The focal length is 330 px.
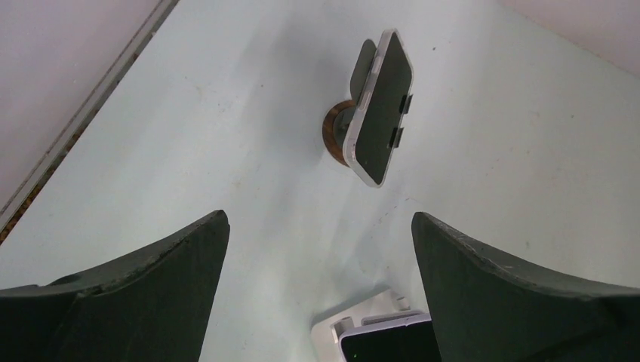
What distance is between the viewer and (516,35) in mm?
530

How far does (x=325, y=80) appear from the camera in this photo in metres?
0.426

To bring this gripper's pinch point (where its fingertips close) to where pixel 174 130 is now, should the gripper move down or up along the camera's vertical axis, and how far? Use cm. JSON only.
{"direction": "up", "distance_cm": 7.6}

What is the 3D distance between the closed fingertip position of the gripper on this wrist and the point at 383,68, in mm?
207

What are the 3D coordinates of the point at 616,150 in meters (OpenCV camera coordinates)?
(0.468, -0.050, 0.511)

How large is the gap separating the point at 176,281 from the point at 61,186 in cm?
31.7

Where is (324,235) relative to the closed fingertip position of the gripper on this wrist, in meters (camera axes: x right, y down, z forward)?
(0.005, 0.044, 0.223)

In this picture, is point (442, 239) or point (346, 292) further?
point (346, 292)

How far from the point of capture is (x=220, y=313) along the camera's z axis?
12.94 inches

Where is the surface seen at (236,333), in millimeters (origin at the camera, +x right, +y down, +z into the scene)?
(-87, 154, 327)

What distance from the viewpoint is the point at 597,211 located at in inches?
18.46

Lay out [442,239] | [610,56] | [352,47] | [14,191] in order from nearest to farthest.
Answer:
[442,239]
[14,191]
[352,47]
[610,56]

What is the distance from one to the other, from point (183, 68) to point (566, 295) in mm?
422

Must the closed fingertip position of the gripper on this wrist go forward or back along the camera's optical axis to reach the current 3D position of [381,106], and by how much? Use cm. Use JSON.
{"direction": "forward", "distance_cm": 16.1}

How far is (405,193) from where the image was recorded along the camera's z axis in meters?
0.408

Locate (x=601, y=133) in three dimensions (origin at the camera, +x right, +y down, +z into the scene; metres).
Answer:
(0.446, -0.077, 0.513)

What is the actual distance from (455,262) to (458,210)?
1.137ft

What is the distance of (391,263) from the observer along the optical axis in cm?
38.1

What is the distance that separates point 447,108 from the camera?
18.03 inches

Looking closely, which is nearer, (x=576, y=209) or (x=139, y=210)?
(x=139, y=210)

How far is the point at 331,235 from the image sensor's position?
37.4cm

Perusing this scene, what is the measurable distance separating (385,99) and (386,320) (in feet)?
0.664

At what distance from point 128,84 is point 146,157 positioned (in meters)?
0.092

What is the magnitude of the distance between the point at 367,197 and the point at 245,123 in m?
0.171

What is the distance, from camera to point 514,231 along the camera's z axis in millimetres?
429

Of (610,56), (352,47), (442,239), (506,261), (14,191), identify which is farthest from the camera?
(610,56)

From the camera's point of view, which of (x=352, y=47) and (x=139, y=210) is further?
(x=352, y=47)
